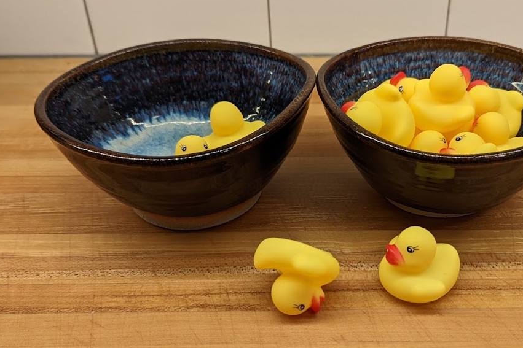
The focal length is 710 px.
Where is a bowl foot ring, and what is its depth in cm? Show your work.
Location: (198, 220)
Endpoints: (137, 214), (252, 206)
Size in the image = √((252 − 137)² + (214 − 206)²) = 115 px
Physical size ≈ 6.8 cm
Distance from the camera = focal length × physical size / size in the image = 710 × 6.8 / 115 = 42.0 cm
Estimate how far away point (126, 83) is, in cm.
47.1
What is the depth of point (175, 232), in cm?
41.5
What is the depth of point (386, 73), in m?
0.47
